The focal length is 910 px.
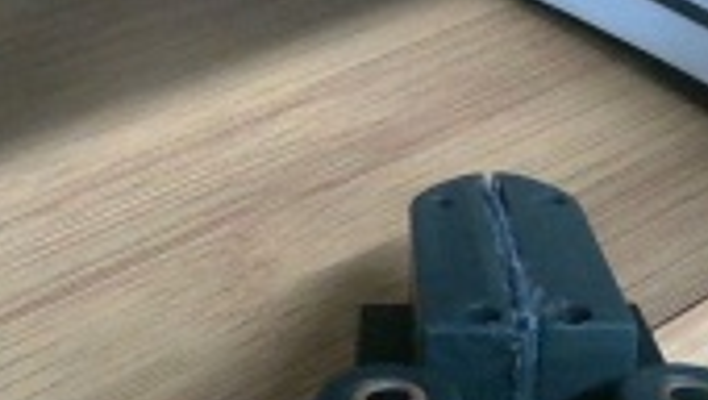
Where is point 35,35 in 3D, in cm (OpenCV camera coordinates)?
(-5.0, -2.6, 14.8)

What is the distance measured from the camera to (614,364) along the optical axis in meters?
0.074

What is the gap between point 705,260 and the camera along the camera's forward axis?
0.375ft

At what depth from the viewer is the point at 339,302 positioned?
0.114m

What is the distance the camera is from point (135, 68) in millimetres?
143

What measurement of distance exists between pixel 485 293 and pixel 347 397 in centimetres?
1.6

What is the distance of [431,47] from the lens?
0.144 m

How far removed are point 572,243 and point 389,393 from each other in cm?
2.6

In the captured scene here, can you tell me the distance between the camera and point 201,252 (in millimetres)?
120

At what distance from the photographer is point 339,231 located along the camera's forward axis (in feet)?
0.398

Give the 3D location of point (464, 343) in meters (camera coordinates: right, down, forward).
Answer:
(0.009, 0.012, 0.075)

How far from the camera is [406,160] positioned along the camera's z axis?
0.423 ft

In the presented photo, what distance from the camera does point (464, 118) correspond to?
0.440 feet

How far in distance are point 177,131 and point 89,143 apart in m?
0.012

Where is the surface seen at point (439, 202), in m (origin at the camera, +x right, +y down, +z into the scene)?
(0.009, 0.000, 0.095)

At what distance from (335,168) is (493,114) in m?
0.025

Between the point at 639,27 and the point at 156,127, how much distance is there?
7.3cm
